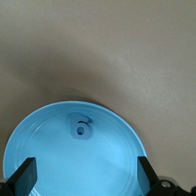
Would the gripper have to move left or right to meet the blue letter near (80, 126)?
left
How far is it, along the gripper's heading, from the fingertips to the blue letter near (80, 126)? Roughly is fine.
0.07 meters
